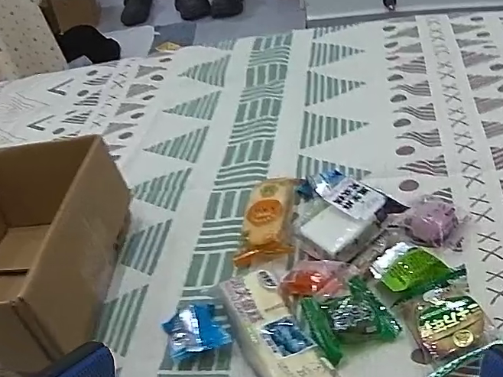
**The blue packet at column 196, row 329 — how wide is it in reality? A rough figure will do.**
4 cm

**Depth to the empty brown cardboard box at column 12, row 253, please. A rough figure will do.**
49 cm

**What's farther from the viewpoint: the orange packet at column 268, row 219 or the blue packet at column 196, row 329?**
the orange packet

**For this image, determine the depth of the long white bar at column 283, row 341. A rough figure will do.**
36 cm

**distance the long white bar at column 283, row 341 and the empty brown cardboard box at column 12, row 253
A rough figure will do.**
30 cm

